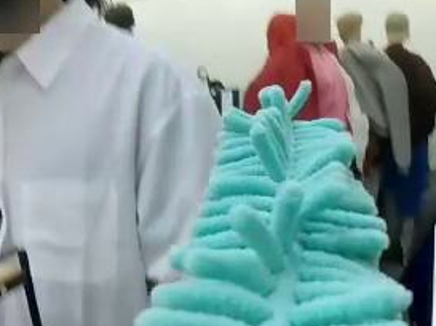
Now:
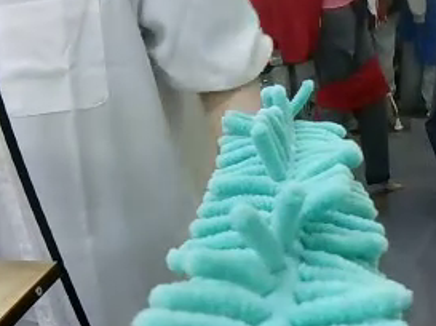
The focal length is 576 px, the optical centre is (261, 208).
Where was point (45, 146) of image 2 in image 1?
[55, 312]
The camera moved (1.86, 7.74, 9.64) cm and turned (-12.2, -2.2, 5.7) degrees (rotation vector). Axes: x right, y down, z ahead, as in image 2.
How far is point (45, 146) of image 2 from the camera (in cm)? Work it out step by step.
In image 1: (55, 312)
Lens distortion: too large to triangulate
Depth by eye ≈ 62.5 cm
